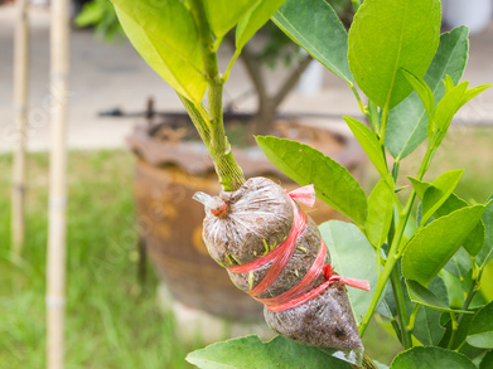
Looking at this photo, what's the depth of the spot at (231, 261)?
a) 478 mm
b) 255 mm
a) 478 mm
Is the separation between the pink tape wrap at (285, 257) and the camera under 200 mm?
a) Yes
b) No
b) No
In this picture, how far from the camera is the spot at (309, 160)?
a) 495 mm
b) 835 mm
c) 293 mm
a) 495 mm
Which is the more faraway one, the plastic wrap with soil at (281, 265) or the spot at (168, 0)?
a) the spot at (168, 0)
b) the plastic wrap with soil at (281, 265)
b) the plastic wrap with soil at (281, 265)
